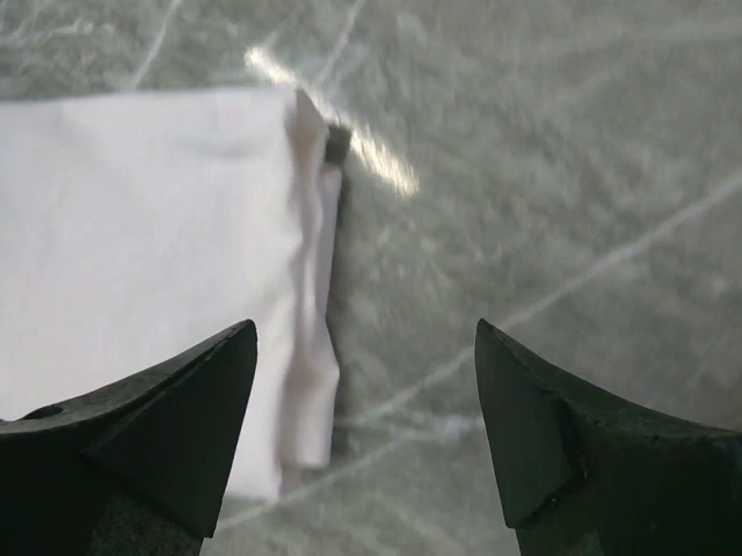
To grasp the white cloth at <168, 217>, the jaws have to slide left.
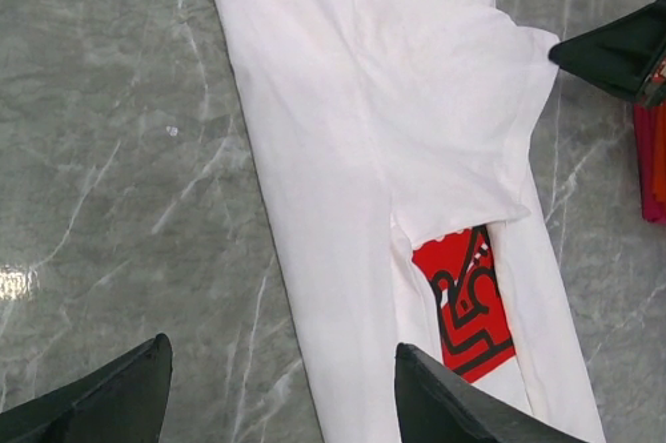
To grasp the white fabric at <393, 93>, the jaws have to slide right.
